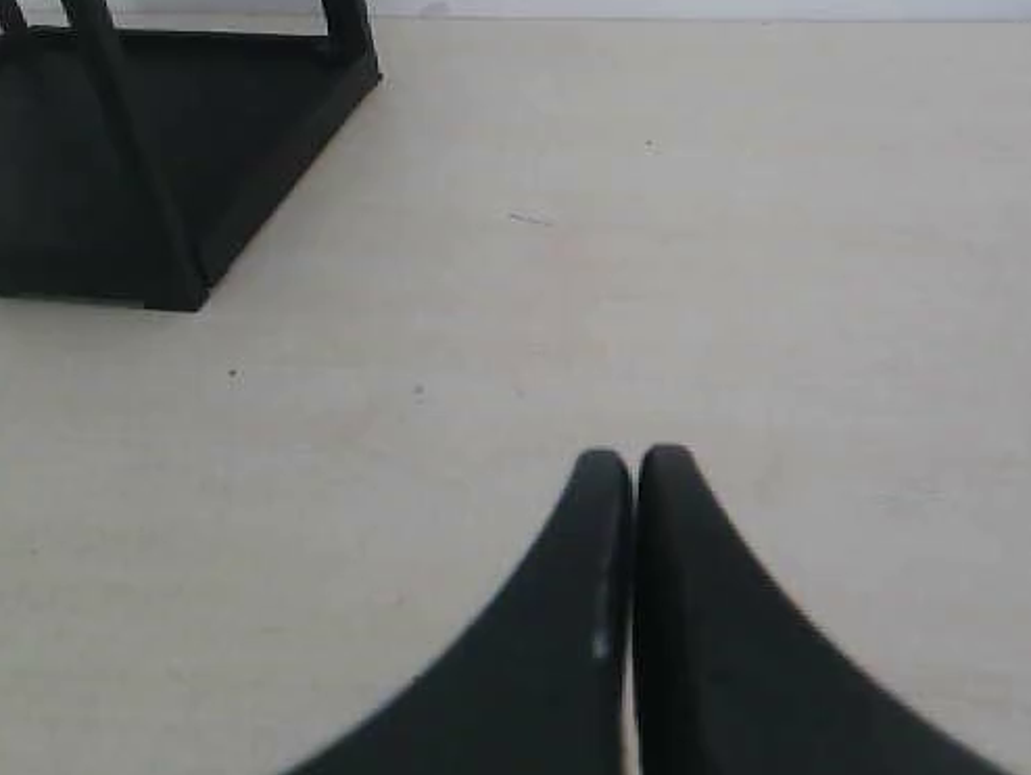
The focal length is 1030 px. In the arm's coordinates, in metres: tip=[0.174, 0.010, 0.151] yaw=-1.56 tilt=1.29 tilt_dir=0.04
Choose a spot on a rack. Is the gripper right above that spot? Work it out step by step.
Rack: at (124, 166)
Where the gripper would land: below the picture
Gap right in the picture ≈ -0.212 m
Gap up in the picture ≈ 0.271 m
Picture right, in the arm's axes = (cos(yaw), sin(yaw)) = (cos(-1.56), sin(-1.56)) = (0.011, -1.000)
Picture up, in the arm's axes = (-sin(yaw), cos(yaw)) = (1.000, 0.011)
Move = gap right × picture right + gap up × picture up = -0.212 × (0.011, -1.000) + 0.271 × (1.000, 0.011) = (0.269, 0.215) m
Target = tip + move = (0.174, 0.010) + (0.269, 0.215) = (0.443, 0.225) m
Length of the move = √(0.269² + 0.215²) = 0.344 m
Lined up (within 0.02 m)? 0.344 ≥ 0.02, so no
